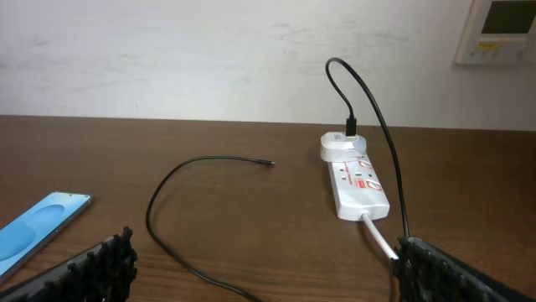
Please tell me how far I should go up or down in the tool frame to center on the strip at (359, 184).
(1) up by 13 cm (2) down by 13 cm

2

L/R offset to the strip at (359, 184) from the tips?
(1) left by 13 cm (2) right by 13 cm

2

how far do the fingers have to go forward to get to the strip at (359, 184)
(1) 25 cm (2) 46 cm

1

